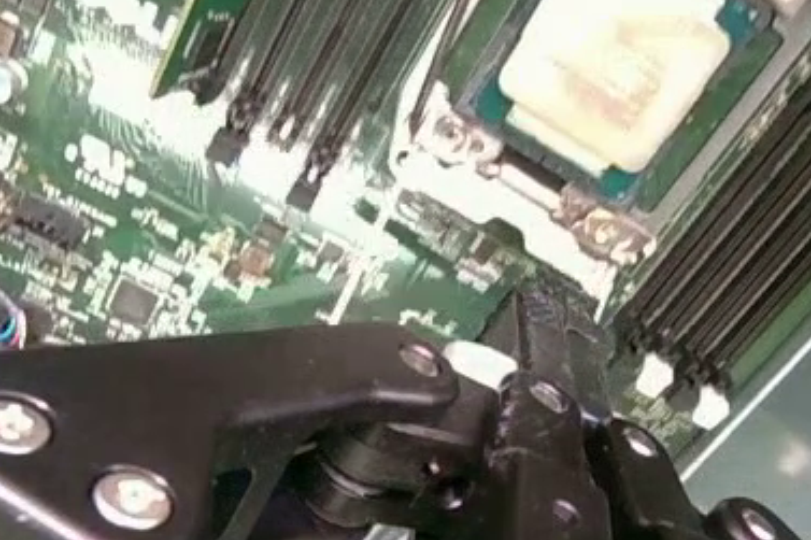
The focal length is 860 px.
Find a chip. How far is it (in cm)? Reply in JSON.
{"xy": [622, 61], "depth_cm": 19.5}
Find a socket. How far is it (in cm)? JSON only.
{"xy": [710, 125], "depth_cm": 21.2}
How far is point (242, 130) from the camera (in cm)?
19.7
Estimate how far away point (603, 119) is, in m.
0.20
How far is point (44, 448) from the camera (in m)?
0.07
